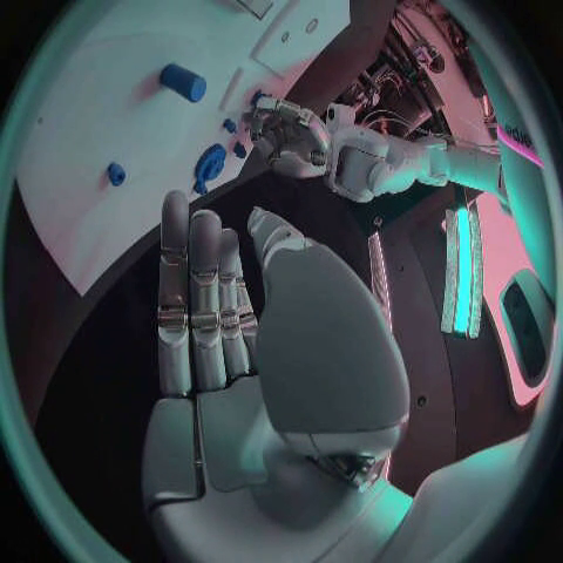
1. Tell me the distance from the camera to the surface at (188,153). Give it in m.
0.17
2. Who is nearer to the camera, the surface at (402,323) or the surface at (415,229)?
surface at (402,323)
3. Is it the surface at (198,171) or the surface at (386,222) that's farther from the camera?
surface at (386,222)
